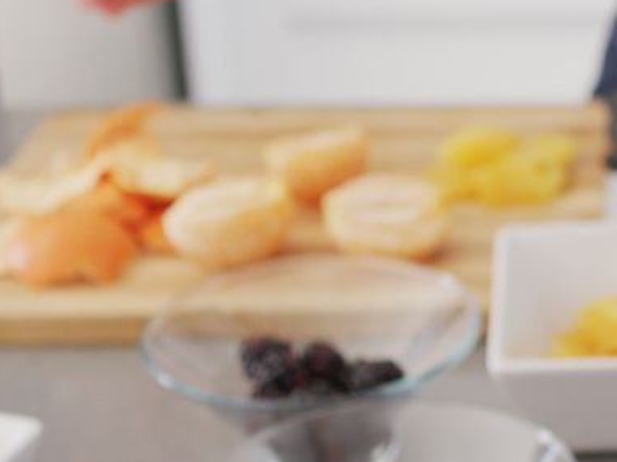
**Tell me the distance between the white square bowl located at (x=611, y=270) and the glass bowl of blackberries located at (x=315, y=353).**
Straight line: 136 millimetres.

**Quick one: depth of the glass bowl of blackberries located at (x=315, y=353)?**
Depth: 867 millimetres.

